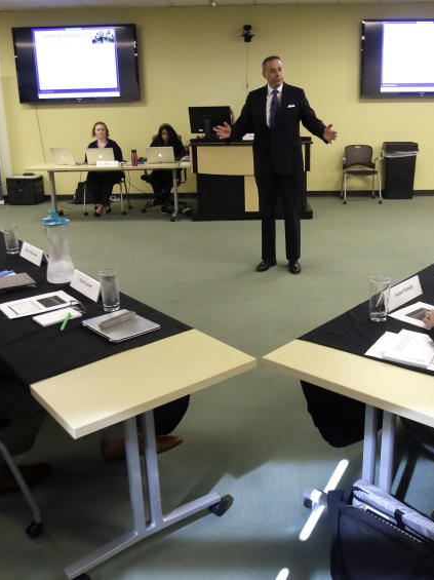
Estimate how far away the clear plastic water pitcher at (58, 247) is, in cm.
234.0
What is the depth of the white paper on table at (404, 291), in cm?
212.1
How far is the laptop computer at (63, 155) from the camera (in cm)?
704.7
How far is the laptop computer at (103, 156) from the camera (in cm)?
700.0
